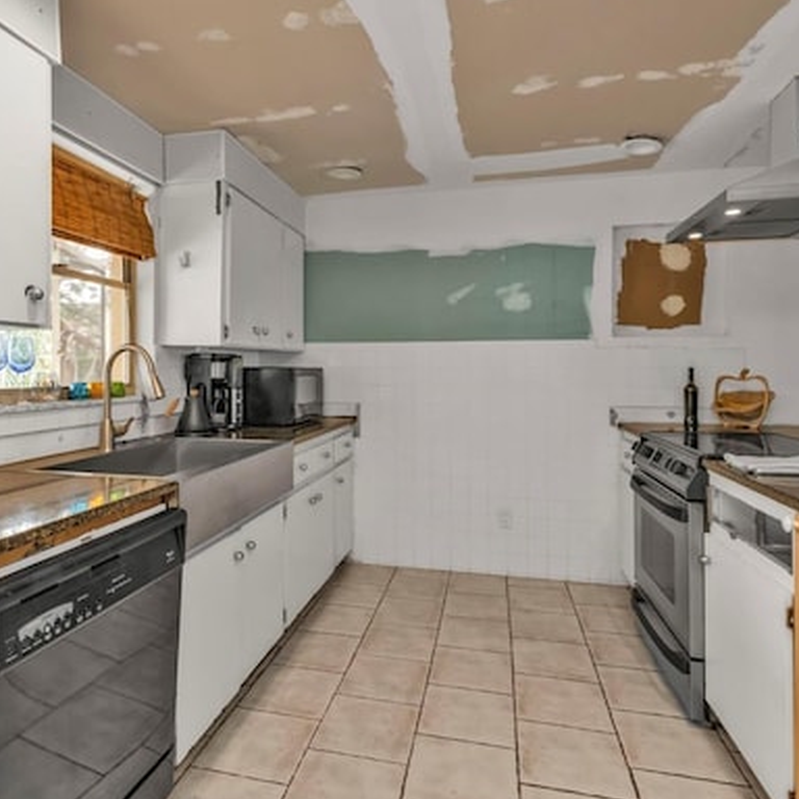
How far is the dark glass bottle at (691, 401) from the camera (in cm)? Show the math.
Edge pixels: (691, 366), (691, 446)
True size: about 39.9 cm
Apparent size = 446 - 366 = 80 px
Focal length: about 620 px
Depth = focal length * true size / apparent size = 620 * 39.9 / 80 = 309.2 cm
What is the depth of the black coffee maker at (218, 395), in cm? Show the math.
Edge pixels: (218, 352), (218, 427)
True size: about 37.1 cm
Apparent size = 427 - 352 = 75 px
Depth = focal length * true size / apparent size = 620 * 37.1 / 75 = 306.7 cm
